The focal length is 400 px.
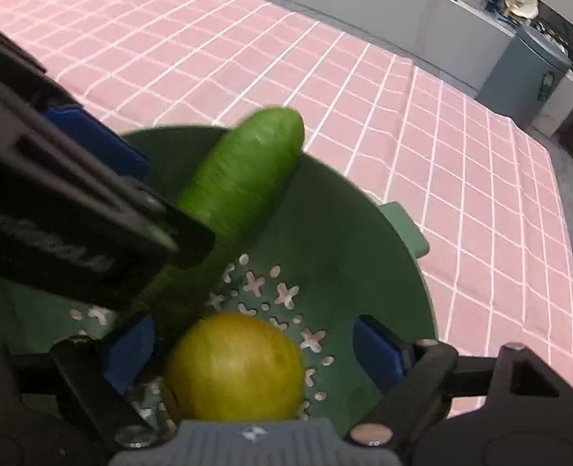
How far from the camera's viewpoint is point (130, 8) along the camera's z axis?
406 millimetres

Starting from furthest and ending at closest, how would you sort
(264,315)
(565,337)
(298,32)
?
(298,32)
(565,337)
(264,315)

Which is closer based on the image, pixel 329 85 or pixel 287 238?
pixel 287 238

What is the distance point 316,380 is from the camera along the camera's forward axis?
21.2 centimetres

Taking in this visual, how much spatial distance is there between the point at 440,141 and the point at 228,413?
37.1 centimetres

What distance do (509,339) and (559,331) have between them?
0.08 m

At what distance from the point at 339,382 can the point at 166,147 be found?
150 millimetres

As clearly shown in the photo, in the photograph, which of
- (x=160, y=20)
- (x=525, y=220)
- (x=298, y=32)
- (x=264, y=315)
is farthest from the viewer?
(x=298, y=32)

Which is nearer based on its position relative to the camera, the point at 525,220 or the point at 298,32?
the point at 525,220

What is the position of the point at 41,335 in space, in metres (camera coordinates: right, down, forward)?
(-0.118, 0.051, 0.164)

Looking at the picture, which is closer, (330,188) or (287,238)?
(330,188)

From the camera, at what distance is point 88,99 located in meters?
0.29

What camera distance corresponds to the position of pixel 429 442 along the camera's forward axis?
53 millimetres

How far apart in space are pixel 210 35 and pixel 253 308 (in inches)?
12.75

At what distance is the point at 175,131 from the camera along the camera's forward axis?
0.19 meters

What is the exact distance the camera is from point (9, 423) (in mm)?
49

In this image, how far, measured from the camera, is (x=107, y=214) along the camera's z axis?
6.9cm

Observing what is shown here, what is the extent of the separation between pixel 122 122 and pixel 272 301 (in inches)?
7.25

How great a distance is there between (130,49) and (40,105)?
0.28 m

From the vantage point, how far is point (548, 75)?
1.11m

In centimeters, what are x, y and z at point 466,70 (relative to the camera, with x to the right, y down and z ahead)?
(75.6, -66.0, 144.5)

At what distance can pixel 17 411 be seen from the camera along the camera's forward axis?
53 mm

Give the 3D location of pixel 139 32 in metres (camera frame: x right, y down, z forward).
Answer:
(-0.157, -0.217, 0.375)
